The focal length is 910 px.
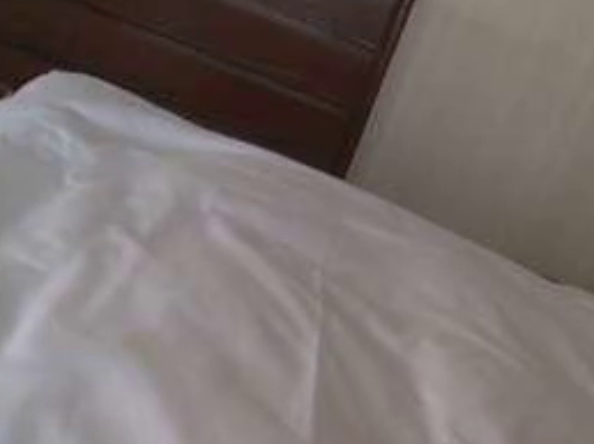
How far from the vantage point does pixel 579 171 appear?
127.55 inches

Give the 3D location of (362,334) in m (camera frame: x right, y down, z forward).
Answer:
(0.059, 0.102, 0.813)

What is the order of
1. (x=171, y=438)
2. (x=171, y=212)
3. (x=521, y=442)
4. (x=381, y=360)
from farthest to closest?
(x=171, y=212) > (x=381, y=360) > (x=521, y=442) > (x=171, y=438)

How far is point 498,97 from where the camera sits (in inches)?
125.04

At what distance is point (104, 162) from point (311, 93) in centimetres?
175.1

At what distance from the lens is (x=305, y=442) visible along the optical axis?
1.984 feet

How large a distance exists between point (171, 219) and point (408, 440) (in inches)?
14.19

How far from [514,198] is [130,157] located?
2.421 metres

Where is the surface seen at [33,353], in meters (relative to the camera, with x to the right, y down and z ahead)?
(-0.174, 0.088, 0.614)

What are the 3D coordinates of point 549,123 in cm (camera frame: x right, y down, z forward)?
(88.2, -34.3, 319.6)

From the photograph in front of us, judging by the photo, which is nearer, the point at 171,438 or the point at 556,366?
the point at 171,438

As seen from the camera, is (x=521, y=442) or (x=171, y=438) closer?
(x=171, y=438)

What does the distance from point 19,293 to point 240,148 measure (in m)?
0.559

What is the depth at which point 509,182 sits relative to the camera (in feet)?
10.684

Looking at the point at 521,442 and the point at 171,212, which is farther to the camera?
the point at 171,212

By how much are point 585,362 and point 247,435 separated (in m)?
0.539

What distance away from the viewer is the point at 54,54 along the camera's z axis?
270.7 centimetres

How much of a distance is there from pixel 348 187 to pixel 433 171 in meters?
2.032

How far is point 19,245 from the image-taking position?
2.525 ft

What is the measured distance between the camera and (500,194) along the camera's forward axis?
326.7 cm

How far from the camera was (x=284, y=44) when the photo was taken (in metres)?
2.685

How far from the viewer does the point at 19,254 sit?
0.751m

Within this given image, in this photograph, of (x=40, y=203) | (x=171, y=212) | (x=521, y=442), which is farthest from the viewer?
(x=171, y=212)
